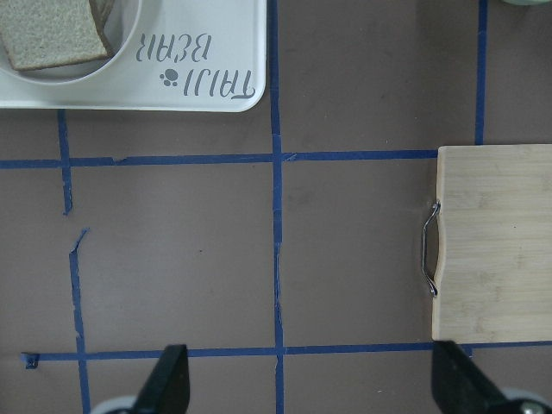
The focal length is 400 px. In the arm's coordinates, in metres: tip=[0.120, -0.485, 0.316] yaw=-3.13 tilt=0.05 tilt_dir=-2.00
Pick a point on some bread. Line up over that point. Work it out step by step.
Bread: pixel (47, 34)
Spot straight below the gripper: (283, 237)
Gap right in the picture: about -0.241 m
Gap up in the picture: about 0.224 m
Picture right, in the arm's axes = (cos(yaw), sin(yaw)) = (cos(-3.13), sin(-3.13)) = (-1.000, -0.012)
Picture up, in the arm's axes = (-sin(yaw), cos(yaw)) = (0.012, -1.000)
Move = gap right * picture right + gap up * picture up = -0.241 * (-1.000, -0.012) + 0.224 * (0.012, -1.000) = (0.244, -0.221) m
New position = tip + move = (0.120, -0.485) + (0.244, -0.221) = (0.364, -0.706) m
Distance to move = sqrt(0.244^2 + (-0.221)^2) = 0.329 m
Lined up before moving (within 0.02 m)? 0.329 >= 0.02, so no
